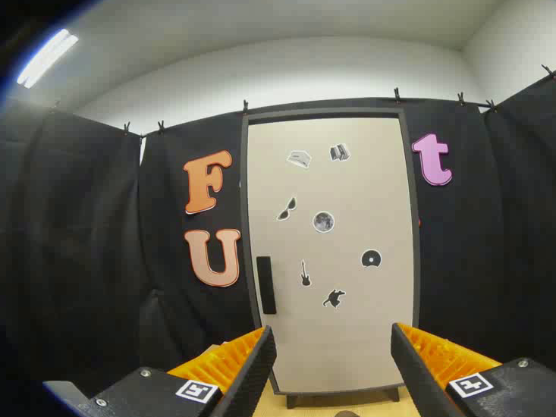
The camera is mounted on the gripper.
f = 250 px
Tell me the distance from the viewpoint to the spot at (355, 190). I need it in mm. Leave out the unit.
469
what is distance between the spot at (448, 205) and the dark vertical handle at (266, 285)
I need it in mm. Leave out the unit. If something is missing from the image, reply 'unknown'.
870
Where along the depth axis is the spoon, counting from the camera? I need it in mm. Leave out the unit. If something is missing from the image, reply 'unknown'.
unknown
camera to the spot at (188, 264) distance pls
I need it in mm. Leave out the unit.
1099
